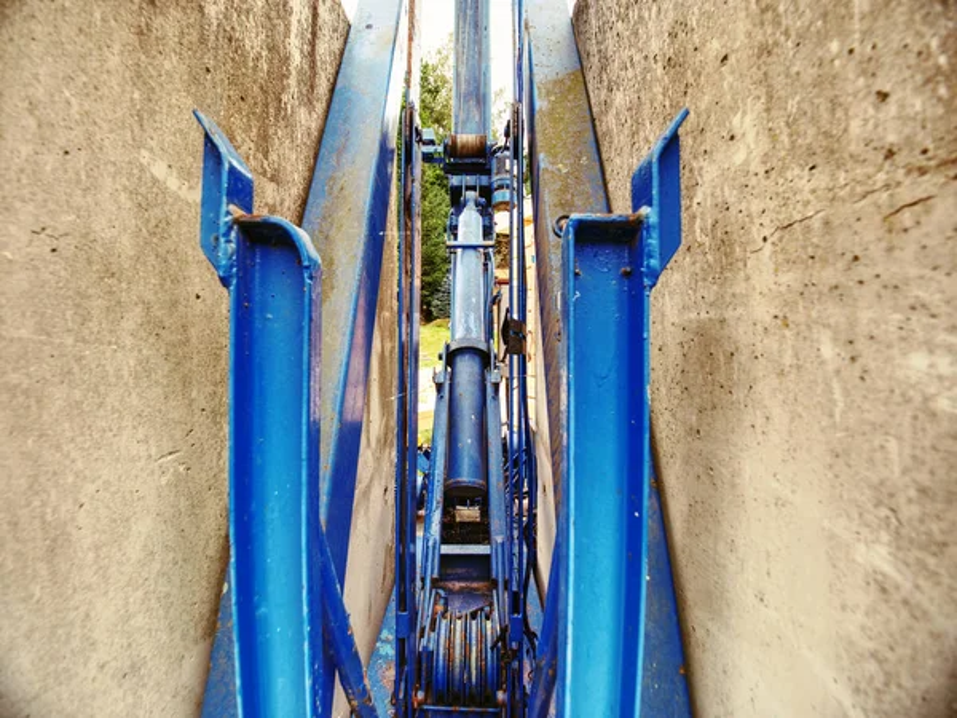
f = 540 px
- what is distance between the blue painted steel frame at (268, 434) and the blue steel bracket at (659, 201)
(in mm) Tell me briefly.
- They're about 495 millimetres apart.
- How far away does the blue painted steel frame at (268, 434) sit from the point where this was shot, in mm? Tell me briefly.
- Estimated at 608 millimetres.
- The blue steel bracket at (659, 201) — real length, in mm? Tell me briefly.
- Looks like 187 millimetres.
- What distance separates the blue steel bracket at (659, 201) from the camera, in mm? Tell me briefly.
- Maybe 575 millimetres.
